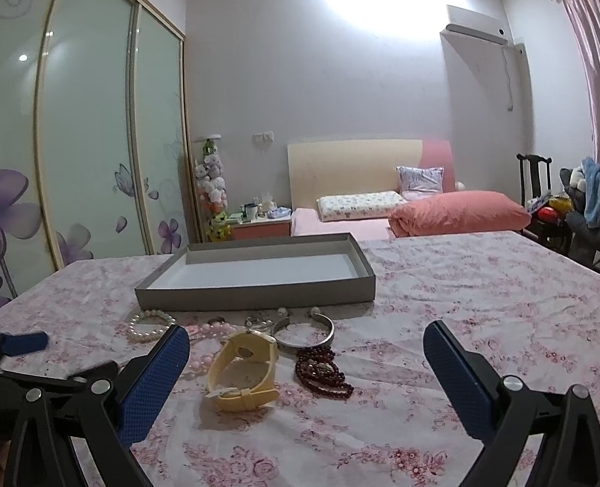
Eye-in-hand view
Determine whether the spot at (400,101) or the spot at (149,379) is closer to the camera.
the spot at (149,379)
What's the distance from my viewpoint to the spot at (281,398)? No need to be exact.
20 centimeters
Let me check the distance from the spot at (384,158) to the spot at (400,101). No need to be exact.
58 centimeters
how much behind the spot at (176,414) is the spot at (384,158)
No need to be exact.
207 centimeters
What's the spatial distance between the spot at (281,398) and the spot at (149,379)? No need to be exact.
16 centimeters
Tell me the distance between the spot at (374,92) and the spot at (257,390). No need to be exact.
253 centimeters
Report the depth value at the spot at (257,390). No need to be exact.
19 centimeters
